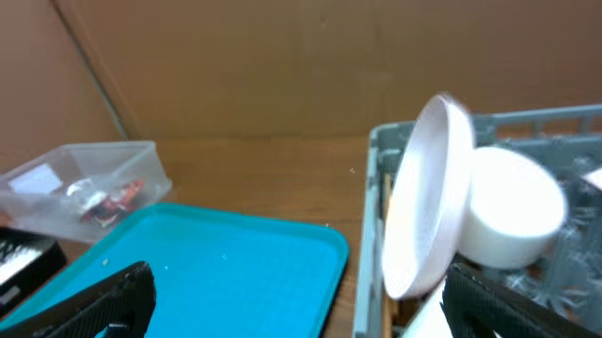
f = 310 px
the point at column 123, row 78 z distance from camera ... 86.7 cm
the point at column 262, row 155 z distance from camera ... 70.2 cm
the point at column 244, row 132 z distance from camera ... 80.6 cm
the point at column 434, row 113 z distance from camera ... 28.5 cm
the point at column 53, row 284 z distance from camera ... 44.3 cm
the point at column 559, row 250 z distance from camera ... 26.3 cm
